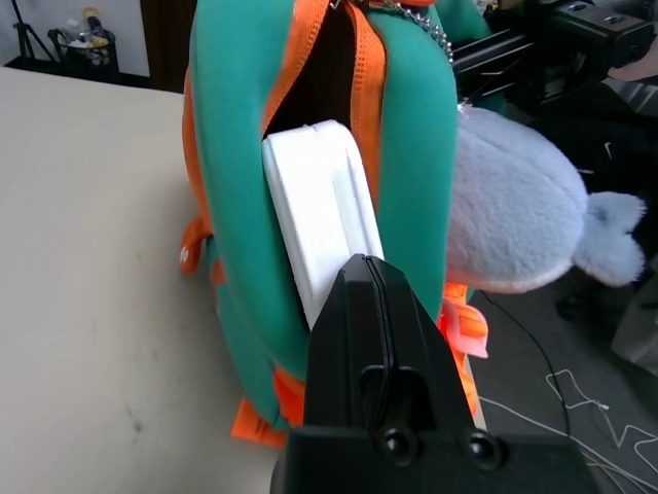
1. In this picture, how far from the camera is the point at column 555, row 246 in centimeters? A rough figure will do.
The depth is 15 cm.
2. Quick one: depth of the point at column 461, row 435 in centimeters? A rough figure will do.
It's about 6 cm away.
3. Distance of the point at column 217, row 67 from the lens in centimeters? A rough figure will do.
Looks like 12 cm.
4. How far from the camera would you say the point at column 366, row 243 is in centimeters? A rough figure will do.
Maybe 12 cm.
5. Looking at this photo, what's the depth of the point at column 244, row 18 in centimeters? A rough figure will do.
I'd say 12 cm.
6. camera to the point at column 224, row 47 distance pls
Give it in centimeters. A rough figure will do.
12 cm from the camera.
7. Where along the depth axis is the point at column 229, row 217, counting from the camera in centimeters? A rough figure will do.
Estimated at 13 cm.
